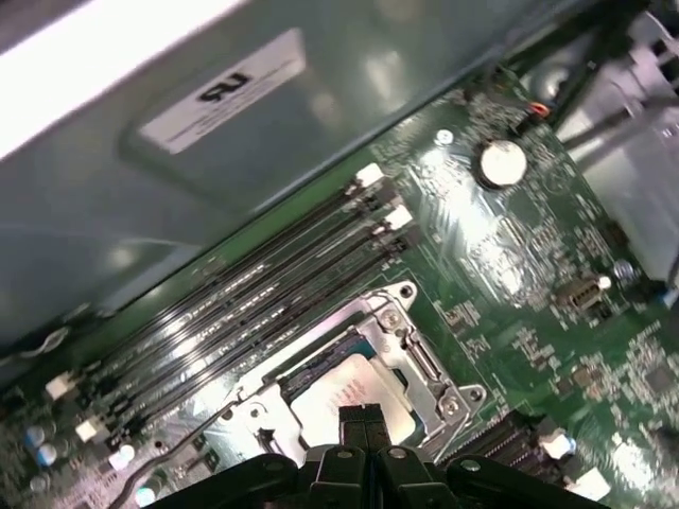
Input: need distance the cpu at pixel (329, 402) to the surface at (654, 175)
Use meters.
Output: 0.190 m
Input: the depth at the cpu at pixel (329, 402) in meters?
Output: 0.175 m
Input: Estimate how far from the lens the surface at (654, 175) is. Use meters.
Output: 0.204 m
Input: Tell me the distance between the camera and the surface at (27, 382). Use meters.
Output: 0.178 m
